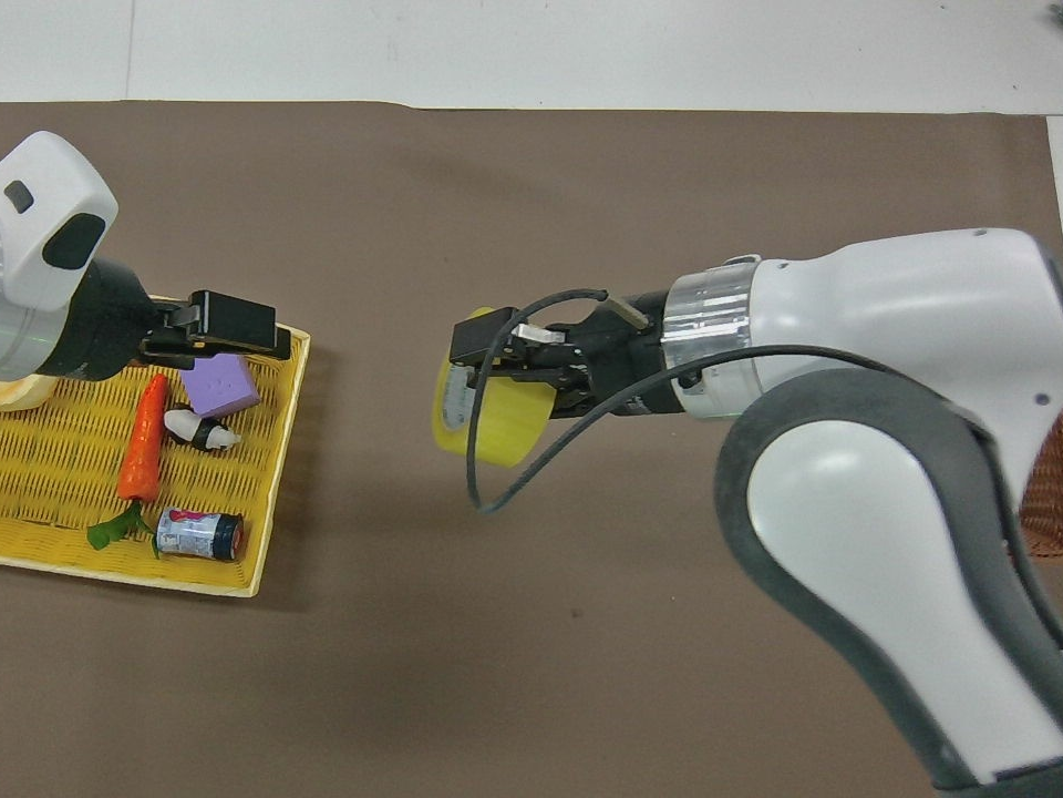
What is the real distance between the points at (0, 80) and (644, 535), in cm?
95.2
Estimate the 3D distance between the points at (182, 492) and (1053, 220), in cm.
108.9
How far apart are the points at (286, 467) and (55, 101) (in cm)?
54.1
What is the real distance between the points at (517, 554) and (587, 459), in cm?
13.5
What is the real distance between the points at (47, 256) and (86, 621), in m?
0.585
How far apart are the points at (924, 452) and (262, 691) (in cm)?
73.3
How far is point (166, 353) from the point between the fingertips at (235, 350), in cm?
9.0
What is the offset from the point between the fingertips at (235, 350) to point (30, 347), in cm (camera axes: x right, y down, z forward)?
-5.5, 1.0, -18.0
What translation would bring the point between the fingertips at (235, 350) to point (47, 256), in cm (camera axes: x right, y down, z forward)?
-3.8, -3.4, -19.7
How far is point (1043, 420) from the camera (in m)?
0.337
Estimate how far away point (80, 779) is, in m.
0.811
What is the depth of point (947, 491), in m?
0.268
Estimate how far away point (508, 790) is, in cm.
82.2
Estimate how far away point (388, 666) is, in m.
0.840
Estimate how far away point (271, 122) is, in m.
0.925
